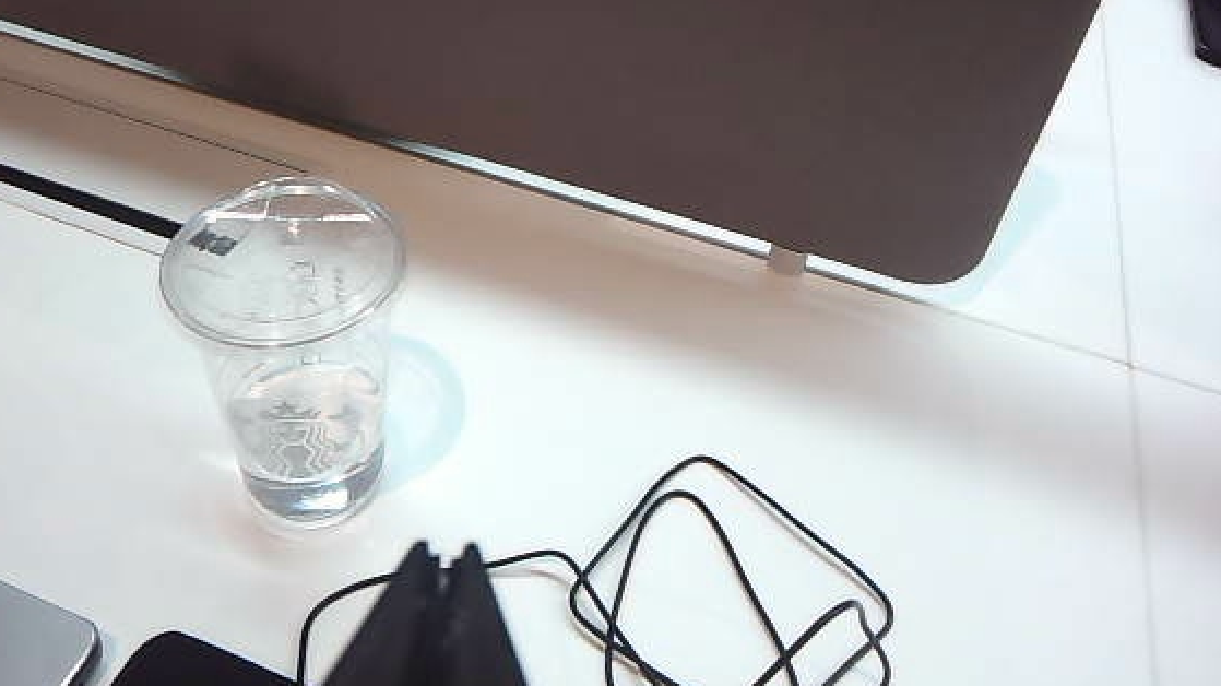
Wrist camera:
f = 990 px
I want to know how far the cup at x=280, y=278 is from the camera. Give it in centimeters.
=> 38.7 centimeters from the camera.
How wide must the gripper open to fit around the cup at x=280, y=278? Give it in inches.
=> 3.0 inches
